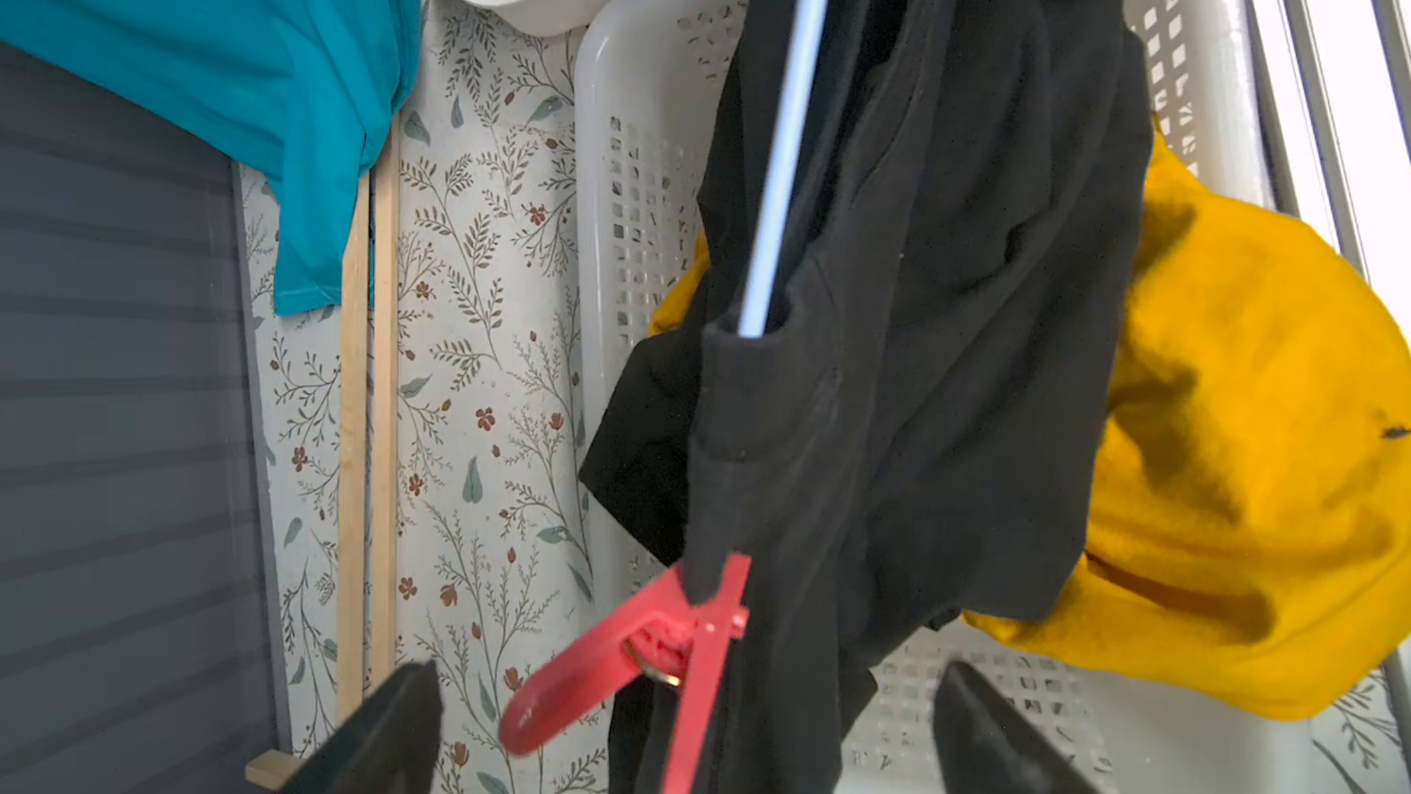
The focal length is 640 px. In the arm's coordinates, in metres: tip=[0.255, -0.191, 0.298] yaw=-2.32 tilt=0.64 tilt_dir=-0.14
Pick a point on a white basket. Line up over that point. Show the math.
White basket: at (1204, 769)
Where the gripper would land: (881, 450)
Offset right in the picture ~ 0.118 m
Offset up in the picture ~ -0.090 m
Picture right, in the arm's axes = (cos(yaw), sin(yaw)) = (cos(-2.32), sin(-2.32)) = (-0.681, -0.732)
Picture up, in the arm's axes = (-sin(yaw), cos(yaw)) = (0.732, -0.681)
Move = offset right * picture right + offset up * picture up = 0.118 * (-0.681, -0.732) + (-0.090) * (0.732, -0.681) = (-0.146, -0.025) m
Goal = tip + move = (0.255, -0.191) + (-0.146, -0.025) = (0.109, -0.216) m
Length of the move = sqrt((-0.146)**2 + (-0.025)**2) = 0.148 m
Lined up before the move (within 0.02 m)? 0.148 >= 0.02, so no
